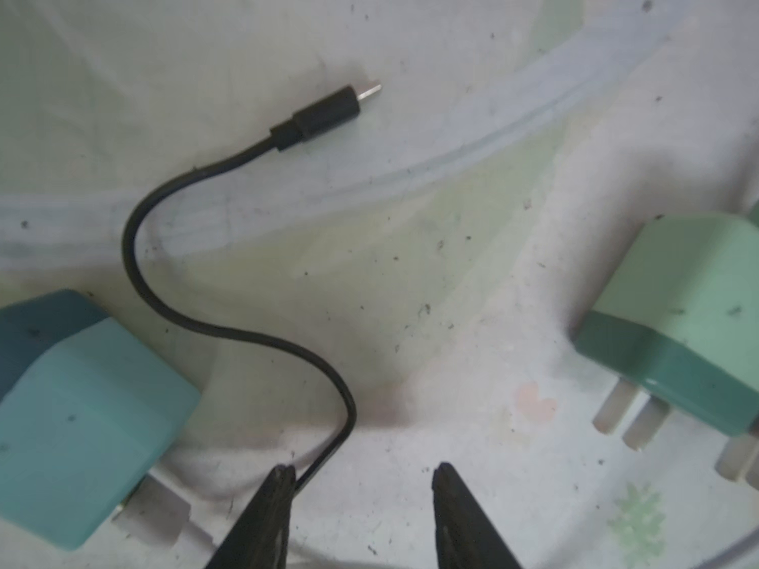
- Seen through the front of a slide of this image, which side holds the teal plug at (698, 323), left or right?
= right
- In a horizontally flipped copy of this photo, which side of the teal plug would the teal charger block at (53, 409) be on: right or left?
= right
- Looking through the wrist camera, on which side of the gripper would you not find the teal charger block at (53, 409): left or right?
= right
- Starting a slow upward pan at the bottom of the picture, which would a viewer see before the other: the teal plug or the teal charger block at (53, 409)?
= the teal charger block
